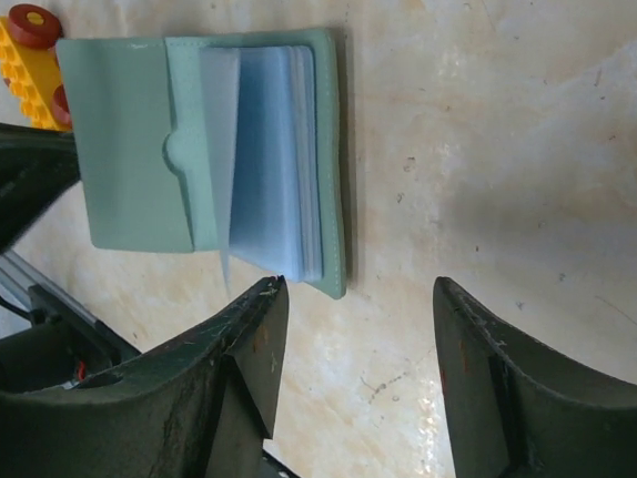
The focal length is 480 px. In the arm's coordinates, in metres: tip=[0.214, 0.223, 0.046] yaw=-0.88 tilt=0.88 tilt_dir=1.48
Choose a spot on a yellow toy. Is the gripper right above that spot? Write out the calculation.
Yellow toy: pixel (28, 29)
Going straight down, the gripper lands at: (420, 256)
Error right in the picture ≈ -0.280 m
Error up in the picture ≈ 0.090 m
Picture right, in the arm's axes = (cos(yaw), sin(yaw)) = (cos(-0.88), sin(-0.88)) = (0.637, -0.771)
Picture up, in the arm's axes = (-sin(yaw), cos(yaw)) = (0.771, 0.637)
Move = error right × picture right + error up × picture up = -0.280 × (0.637, -0.771) + 0.090 × (0.771, 0.637) = (-0.109, 0.273) m
New position = tip + move = (0.214, 0.223) + (-0.109, 0.273) = (0.105, 0.496) m
Distance to move = √((-0.109)² + 0.273²) = 0.294 m
Lined up (within 0.02 m)? 0.294 ≥ 0.02, so no
